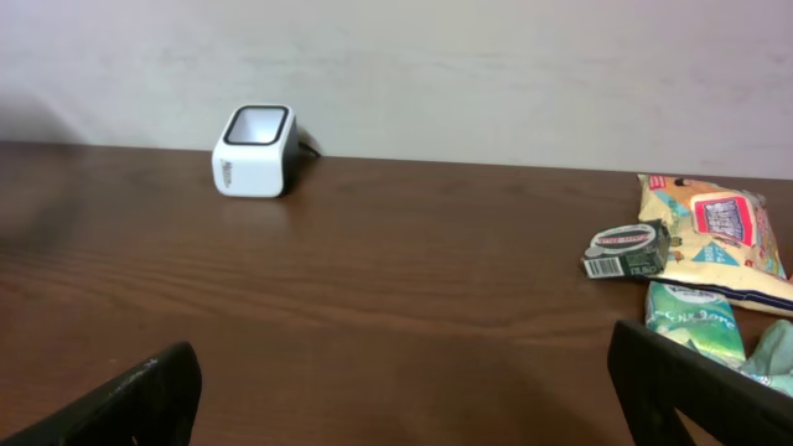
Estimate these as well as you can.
How much reach is still needed along the approach axis to get level with the white barcode scanner? [centimeters] Roughly is fine. Reply in plain English.
=> Around 39 centimeters to go.
is the white barcode scanner more right than the gripper fingers
(Y/N)
=> N
How far is the barcode label at [604, 266] beyond where the jaws currently end, along the gripper axis? [centimeters] Roughly is fine. Reply in plain English.
=> That'd be 24 centimeters.
